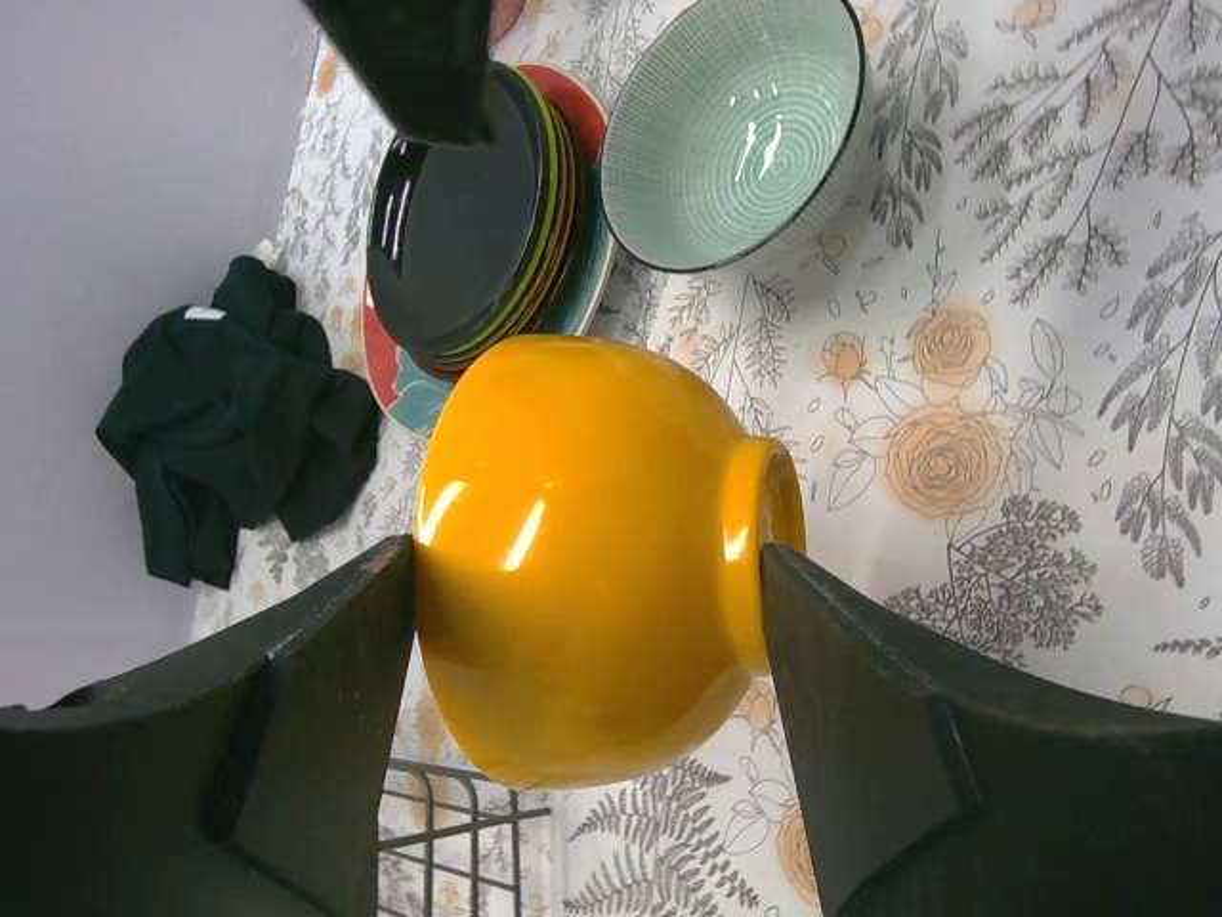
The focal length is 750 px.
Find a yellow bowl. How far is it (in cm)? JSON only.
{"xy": [600, 505], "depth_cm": 13.5}
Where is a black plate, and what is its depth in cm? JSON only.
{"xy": [455, 214], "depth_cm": 39.2}
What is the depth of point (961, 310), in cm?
26.3
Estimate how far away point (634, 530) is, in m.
0.136
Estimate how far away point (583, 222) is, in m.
0.355
